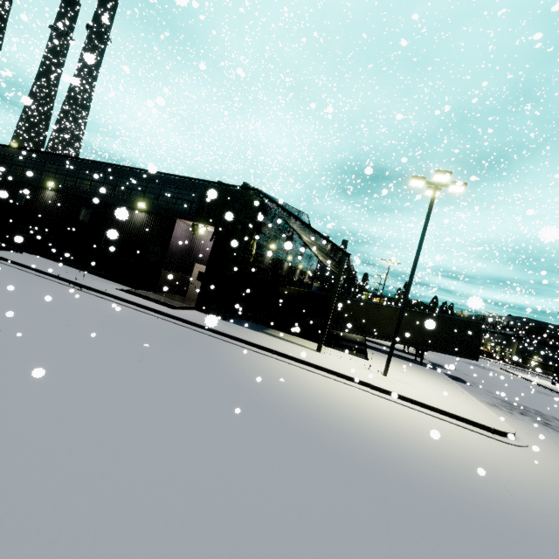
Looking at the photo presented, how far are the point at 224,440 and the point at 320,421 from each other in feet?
9.61

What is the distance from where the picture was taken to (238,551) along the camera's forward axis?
3180 millimetres

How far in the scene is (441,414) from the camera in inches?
413

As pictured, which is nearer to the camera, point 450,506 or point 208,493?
point 208,493

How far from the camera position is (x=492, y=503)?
5664mm

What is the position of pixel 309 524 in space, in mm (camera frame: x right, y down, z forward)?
(414, 3369, 3844)

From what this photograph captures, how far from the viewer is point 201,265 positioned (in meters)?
19.6

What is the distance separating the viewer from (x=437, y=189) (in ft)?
44.8

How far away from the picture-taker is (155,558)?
9.44 ft

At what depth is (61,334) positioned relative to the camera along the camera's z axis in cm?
809

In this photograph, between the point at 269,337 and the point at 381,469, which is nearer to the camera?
the point at 381,469

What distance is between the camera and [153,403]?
5762 millimetres

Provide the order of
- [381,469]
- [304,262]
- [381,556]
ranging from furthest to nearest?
1. [304,262]
2. [381,469]
3. [381,556]

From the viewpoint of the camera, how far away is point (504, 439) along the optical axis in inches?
381

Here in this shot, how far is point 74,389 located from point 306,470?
470 centimetres

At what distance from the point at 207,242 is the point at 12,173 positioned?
60.5ft

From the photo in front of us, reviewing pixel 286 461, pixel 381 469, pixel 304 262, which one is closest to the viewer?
pixel 286 461

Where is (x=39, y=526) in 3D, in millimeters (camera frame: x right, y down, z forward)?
(-2461, 2533, 2869)

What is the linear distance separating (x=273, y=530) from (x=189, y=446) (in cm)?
190

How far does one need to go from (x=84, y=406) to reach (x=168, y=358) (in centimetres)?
350

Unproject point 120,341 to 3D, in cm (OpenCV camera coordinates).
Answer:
(-505, 195, 885)

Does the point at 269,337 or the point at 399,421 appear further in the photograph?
the point at 269,337

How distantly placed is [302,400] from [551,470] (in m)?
7.71
